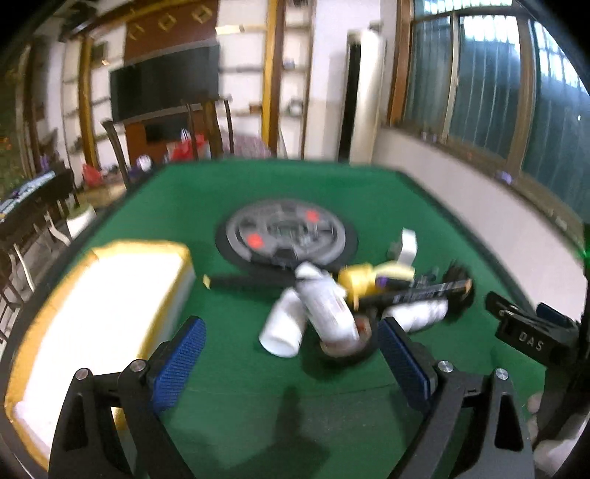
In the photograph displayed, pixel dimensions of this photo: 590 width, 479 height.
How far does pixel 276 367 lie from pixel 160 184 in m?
0.562

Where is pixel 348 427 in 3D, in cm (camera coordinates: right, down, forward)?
(4.8, 14.6, 14.6)

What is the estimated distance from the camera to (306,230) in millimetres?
372

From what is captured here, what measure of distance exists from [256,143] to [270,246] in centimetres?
189.0

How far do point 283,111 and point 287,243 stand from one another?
208.4 cm

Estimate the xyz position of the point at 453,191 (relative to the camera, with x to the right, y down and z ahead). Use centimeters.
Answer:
(100.3, -39.3, 110.6)

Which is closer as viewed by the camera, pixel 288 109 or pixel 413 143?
pixel 413 143

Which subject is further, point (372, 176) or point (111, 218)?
point (372, 176)

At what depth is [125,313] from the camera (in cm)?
19.9

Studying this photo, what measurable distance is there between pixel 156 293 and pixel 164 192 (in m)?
0.360

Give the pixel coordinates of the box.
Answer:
(92, 313)

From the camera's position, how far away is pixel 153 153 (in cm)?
195.2

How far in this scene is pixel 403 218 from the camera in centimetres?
44.3

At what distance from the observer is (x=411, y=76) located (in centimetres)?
135.4

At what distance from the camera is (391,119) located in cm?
167.6

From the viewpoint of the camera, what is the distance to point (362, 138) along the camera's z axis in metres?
1.755

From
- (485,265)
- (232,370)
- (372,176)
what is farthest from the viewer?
(372,176)

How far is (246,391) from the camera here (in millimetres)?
170
